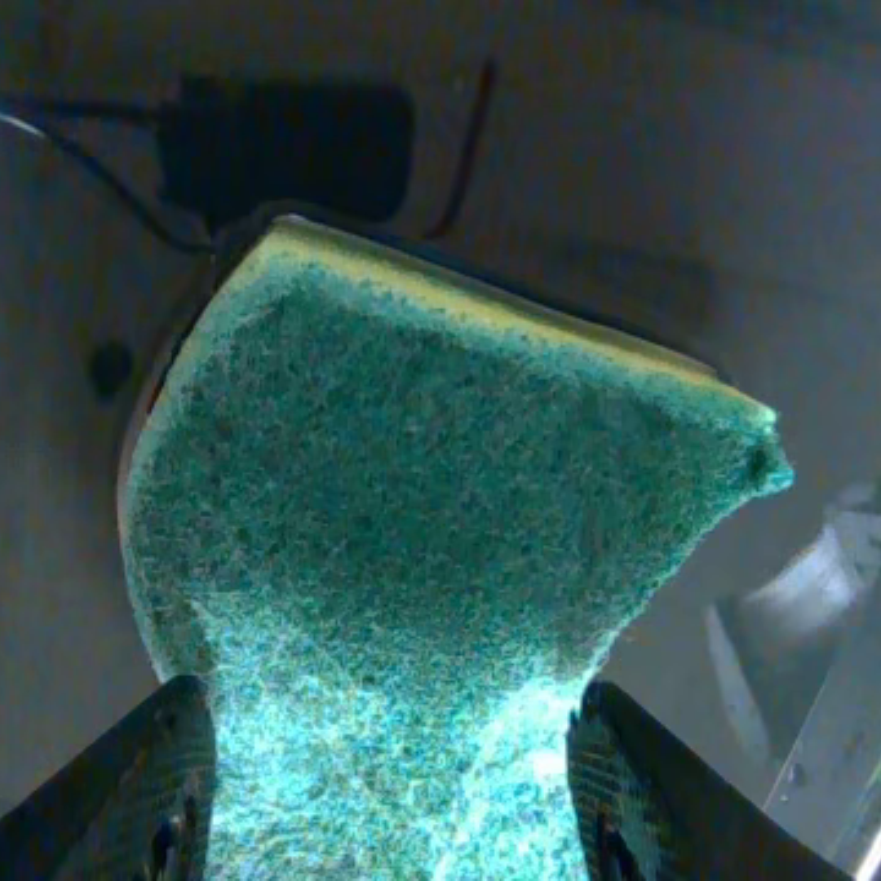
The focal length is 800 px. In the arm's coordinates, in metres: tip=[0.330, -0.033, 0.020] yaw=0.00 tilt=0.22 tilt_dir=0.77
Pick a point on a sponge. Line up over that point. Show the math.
Sponge: at (436, 539)
Spot straight below the gripper: (384, 720)
Gap right in the image ≈ 0.005 m
Gap up in the image ≈ 0.024 m
Image right, in the arm's axes = (cos(yaw), sin(yaw)) = (cos(0.00), sin(0.00)) = (1.000, 0.000)
Image up, in the arm's axes = (-sin(yaw), cos(yaw)) = (0.000, 1.000)
Move = gap right * image right + gap up * image up = 0.005 * (1.000, 0.000) + 0.024 * (0.000, 1.000) = (0.005, 0.024) m
Goal = tip + move = (0.330, -0.033) + (0.005, 0.024) = (0.335, -0.009) m
Distance to move = sqrt(0.005^2 + 0.024^2) = 0.025 m
Lined up before moving (within 0.02 m)? 0.025 >= 0.02, so no
